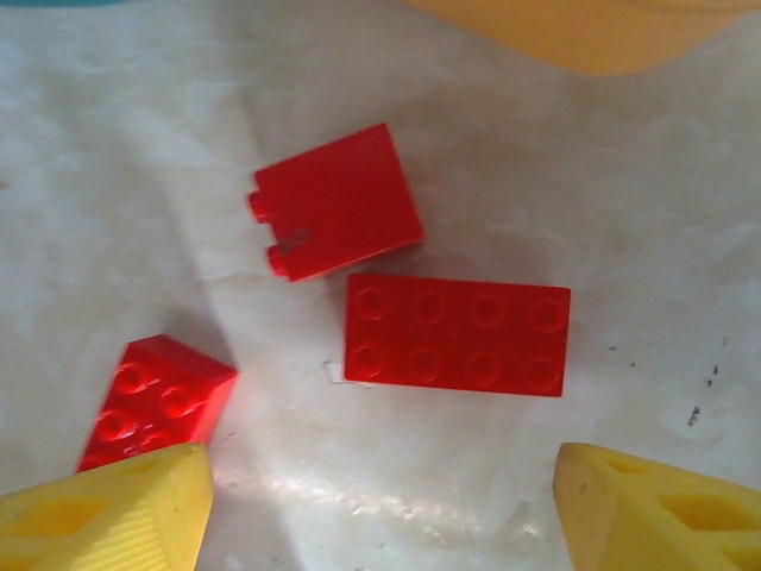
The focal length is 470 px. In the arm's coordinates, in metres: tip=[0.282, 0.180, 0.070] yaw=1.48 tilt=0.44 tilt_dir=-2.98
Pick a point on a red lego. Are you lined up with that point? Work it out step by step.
Red lego: at (337, 205)
Where the gripper would land: (403, 393)
Gap right in the picture ≈ -0.015 m
Gap up in the picture ≈ 0.057 m
Picture right, in the arm's axes = (cos(yaw), sin(yaw)) = (cos(1.48), sin(1.48)) = (0.091, 0.996)
Picture up, in the arm's axes = (-sin(yaw), cos(yaw)) = (-0.996, 0.091)
Move = gap right × picture right + gap up × picture up = -0.015 × (0.091, 0.996) + 0.057 × (-0.996, 0.091) = (-0.058, -0.010) m
Target = tip + move = (0.282, 0.180) + (-0.058, -0.010) = (0.224, 0.170) m
Distance to move = √((-0.058)² + (-0.010)²) = 0.059 m
Lined up (within 0.02 m)? 0.059 ≥ 0.02, so no
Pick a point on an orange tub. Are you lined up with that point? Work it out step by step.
Orange tub: at (587, 36)
Where the gripper would land: (403, 393)
Gap right in the picture ≈ 0.047 m
Gap up in the picture ≈ 0.097 m
Picture right, in the arm's axes = (cos(yaw), sin(yaw)) = (cos(1.48), sin(1.48)) = (0.091, 0.996)
Picture up, in the arm's axes = (-sin(yaw), cos(yaw)) = (-0.996, 0.091)
Move = gap right × picture right + gap up × picture up = 0.047 × (0.091, 0.996) + 0.097 × (-0.996, 0.091) = (-0.092, 0.056) m
Target = tip + move = (0.282, 0.180) + (-0.092, 0.056) = (0.190, 0.236) m
Distance to move = √((-0.092)² + 0.056²) = 0.108 m
Lined up (within 0.02 m)? 0.108 ≥ 0.02, so no
